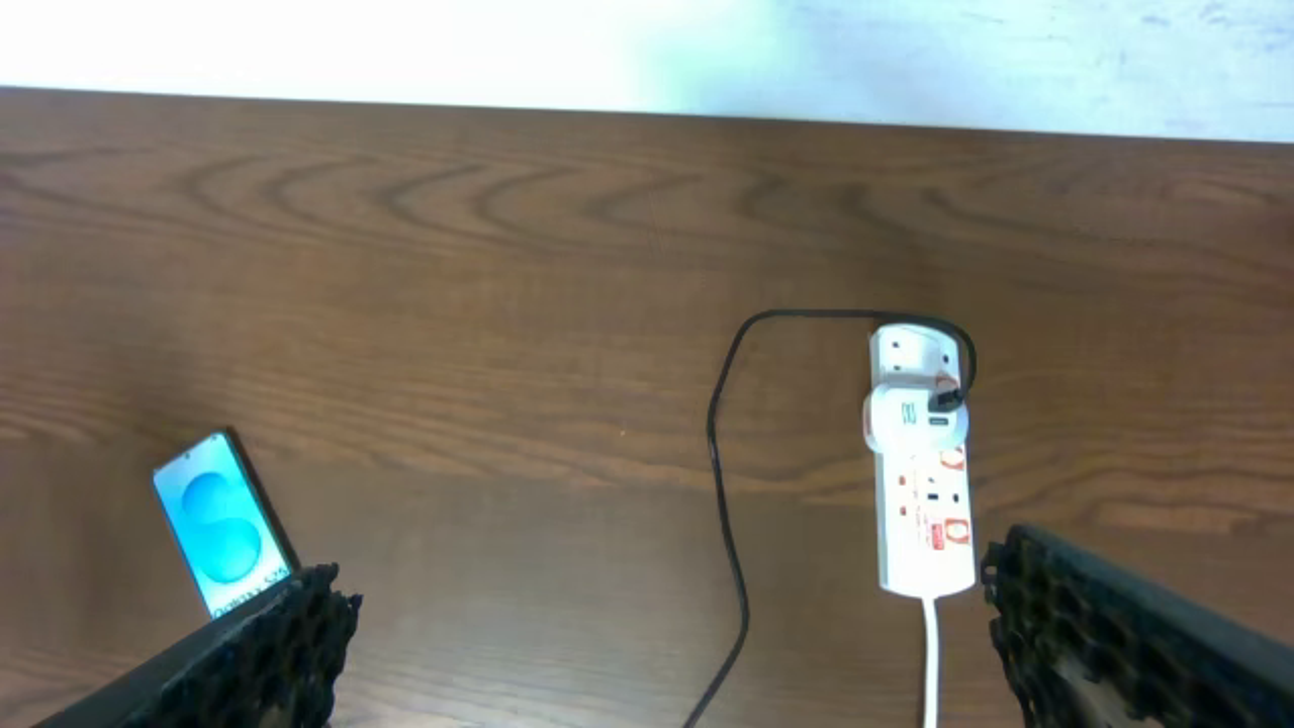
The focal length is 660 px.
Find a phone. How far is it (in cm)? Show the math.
Pixel: (227, 528)
Opposite edges: (177, 543), (266, 500)
Apparent span = √((266 − 177)² + (543 − 500)²) = 99 px
Real span ≈ 7.6 cm
Distance = focal length × real span / apparent span = 660 × 7.6 / 99 = 50.7 cm
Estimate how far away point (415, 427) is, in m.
0.543
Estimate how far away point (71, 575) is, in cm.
51.9
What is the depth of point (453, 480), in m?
0.529
